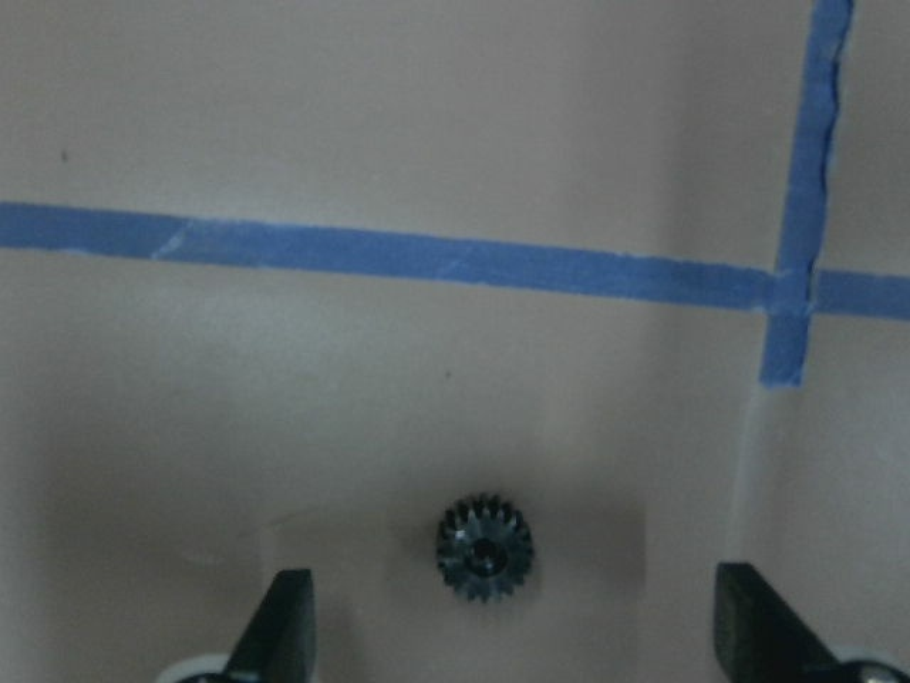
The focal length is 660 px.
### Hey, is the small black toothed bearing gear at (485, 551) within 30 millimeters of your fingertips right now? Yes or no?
Yes.

